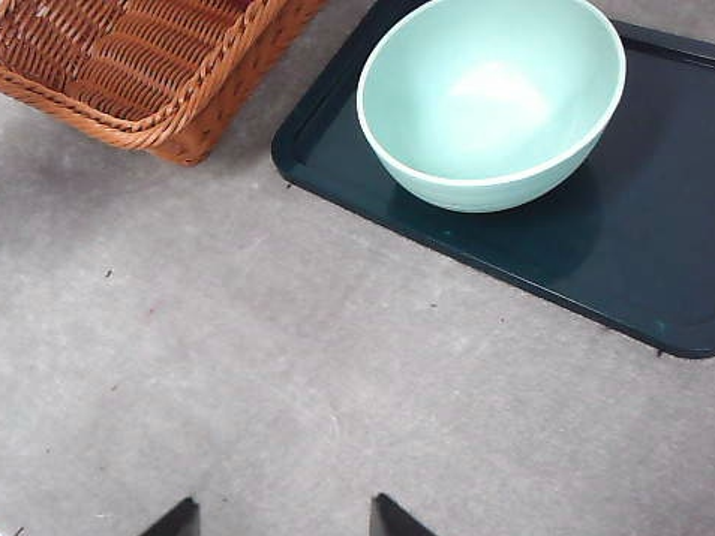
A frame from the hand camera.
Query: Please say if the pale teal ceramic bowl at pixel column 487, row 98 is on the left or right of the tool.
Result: right
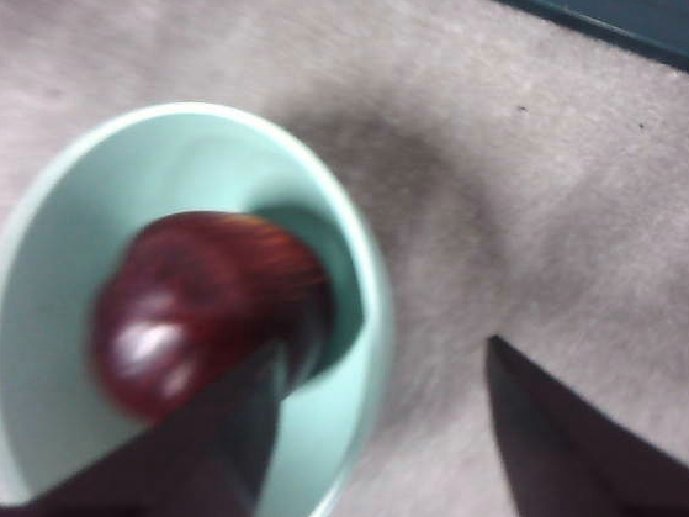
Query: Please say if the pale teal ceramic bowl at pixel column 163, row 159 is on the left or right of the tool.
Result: left
